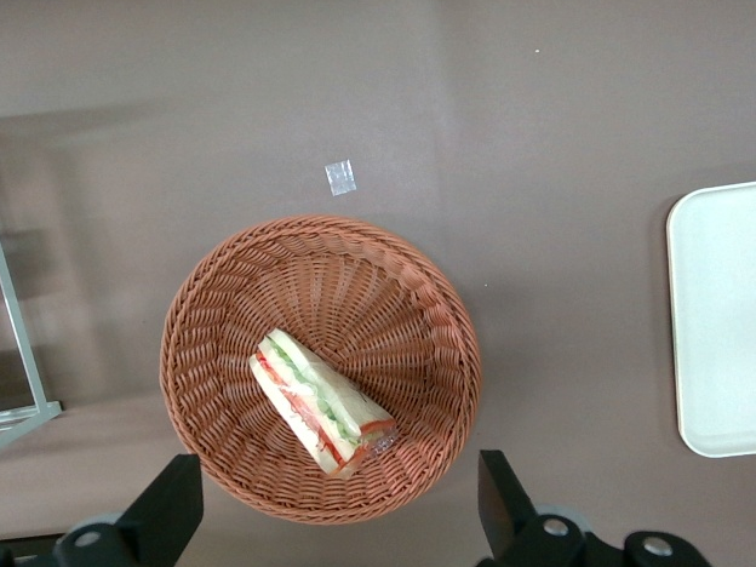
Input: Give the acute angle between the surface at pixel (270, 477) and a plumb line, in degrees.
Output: 27 deg.
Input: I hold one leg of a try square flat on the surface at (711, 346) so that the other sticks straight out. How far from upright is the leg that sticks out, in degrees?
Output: 1 deg.
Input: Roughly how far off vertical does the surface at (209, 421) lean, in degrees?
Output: 26 deg.
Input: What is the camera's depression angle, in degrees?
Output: 82 deg.
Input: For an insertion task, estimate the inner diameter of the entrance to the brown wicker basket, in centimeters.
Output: 28 cm.
